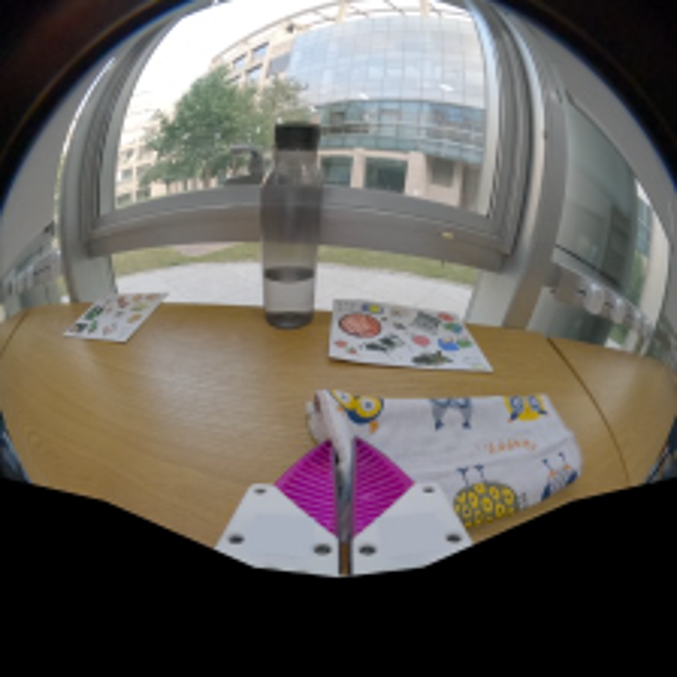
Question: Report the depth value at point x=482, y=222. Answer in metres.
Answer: 0.374 m.

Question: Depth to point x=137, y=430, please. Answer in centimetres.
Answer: 17.7 cm.

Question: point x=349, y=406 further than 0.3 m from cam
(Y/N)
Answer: N.

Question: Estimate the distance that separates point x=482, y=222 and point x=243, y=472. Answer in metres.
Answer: 0.482 m.

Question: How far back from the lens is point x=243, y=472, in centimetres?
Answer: 17.1 cm.

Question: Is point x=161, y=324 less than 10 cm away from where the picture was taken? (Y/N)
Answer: N.

